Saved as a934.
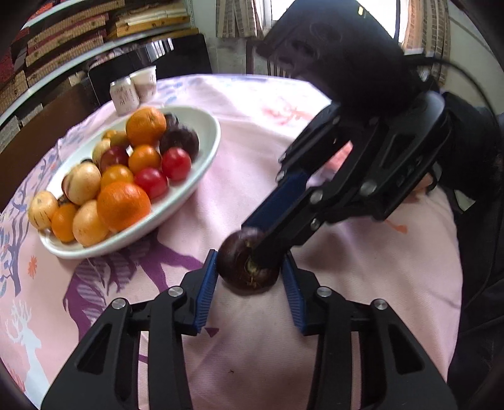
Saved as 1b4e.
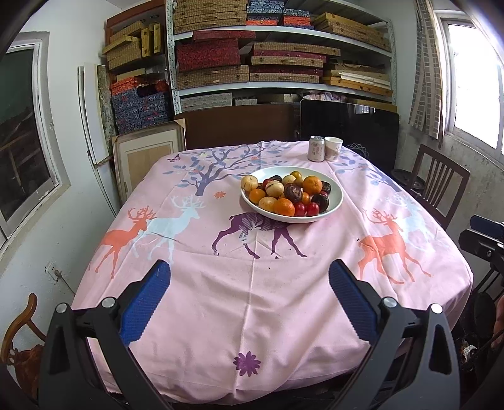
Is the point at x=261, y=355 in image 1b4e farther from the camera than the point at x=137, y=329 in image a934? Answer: Yep
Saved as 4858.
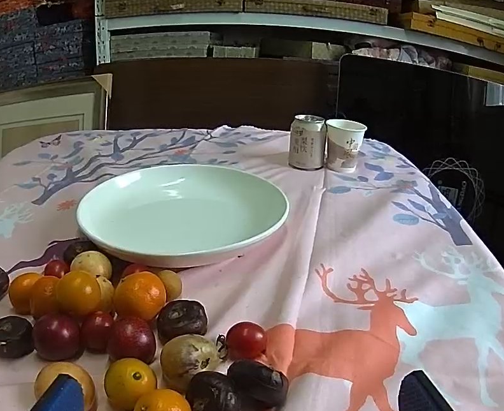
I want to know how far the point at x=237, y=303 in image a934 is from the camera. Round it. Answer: Approximately 11 centimetres
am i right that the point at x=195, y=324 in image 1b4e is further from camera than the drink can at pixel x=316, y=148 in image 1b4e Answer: Nope
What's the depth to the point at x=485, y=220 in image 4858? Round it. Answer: Approximately 138 centimetres
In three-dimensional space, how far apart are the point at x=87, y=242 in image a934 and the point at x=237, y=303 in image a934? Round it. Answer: Approximately 13 centimetres
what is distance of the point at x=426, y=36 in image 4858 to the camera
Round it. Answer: Approximately 132 centimetres
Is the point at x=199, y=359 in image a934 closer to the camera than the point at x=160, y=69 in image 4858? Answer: Yep
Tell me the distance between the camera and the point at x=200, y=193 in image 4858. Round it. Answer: Approximately 55 centimetres
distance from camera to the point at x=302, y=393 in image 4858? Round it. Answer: Approximately 25 centimetres
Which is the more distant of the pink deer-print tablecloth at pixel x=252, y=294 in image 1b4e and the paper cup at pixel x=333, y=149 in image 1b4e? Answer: The paper cup
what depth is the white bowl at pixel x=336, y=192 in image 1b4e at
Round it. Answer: Approximately 46 centimetres
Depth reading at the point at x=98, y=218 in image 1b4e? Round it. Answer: Approximately 116 centimetres
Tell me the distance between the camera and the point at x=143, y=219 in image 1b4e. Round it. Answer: Approximately 43 centimetres
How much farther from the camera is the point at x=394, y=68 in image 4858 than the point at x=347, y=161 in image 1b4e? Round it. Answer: 60 centimetres
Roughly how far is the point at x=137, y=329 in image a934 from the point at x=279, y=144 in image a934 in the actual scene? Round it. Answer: Approximately 21 centimetres
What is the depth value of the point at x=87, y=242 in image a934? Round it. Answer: Approximately 12 centimetres
